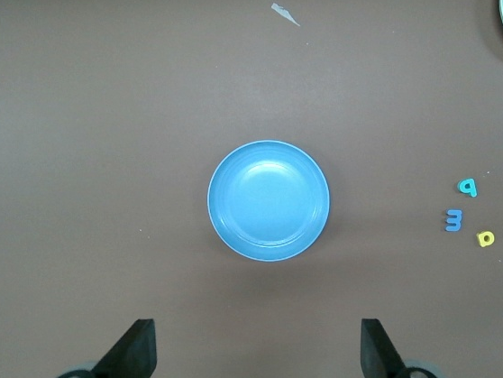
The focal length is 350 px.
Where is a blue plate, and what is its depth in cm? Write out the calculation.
Location: (267, 189)
Edge pixels: (207, 201), (329, 201)
Size in the image = 329 - 207 = 122 px
Real size ≈ 19.6 cm
Distance = focal length × real size / size in the image = 350 × 19.6 / 122 = 56.2 cm
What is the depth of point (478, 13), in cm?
54.8
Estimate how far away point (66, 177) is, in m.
0.59
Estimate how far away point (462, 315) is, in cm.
60.5
